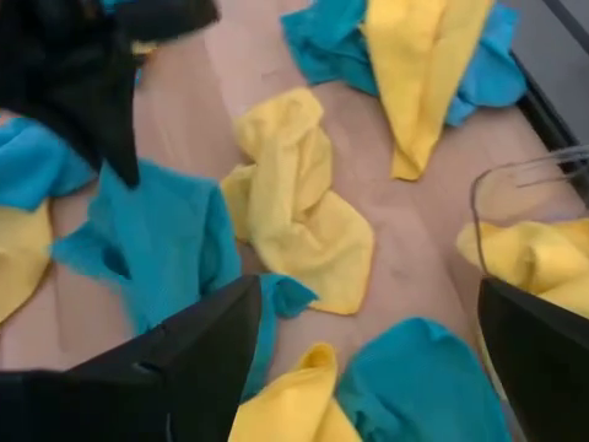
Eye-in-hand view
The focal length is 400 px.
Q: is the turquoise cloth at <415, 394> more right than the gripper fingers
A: Yes
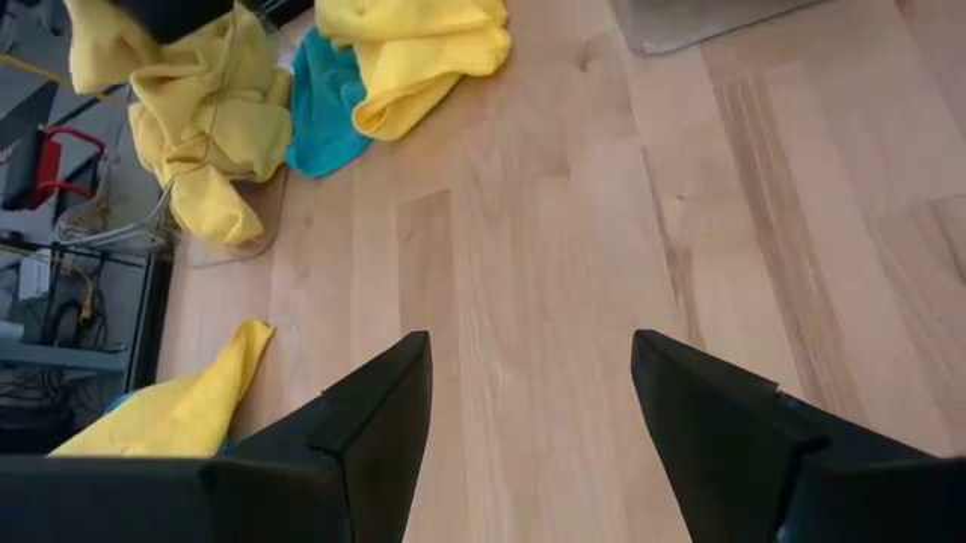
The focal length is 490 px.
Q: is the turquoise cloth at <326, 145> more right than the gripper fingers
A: No
